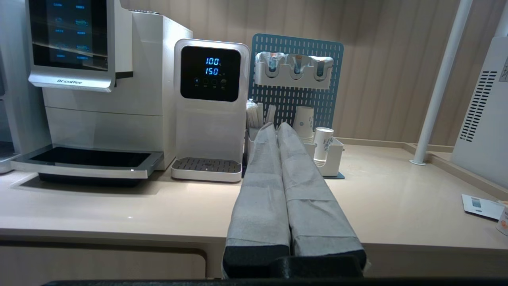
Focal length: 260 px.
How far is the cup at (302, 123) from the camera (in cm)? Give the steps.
Actual span ≈ 6.0 cm
Edges: (293, 123), (312, 123)
Span in pixels = 312 − 293 = 19 px
Depth = focal length × actual span / span in pixels = 260 × 6.0 / 19 = 82.1 cm
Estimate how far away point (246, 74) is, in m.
0.65
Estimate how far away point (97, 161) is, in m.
0.61
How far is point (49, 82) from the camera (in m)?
0.52
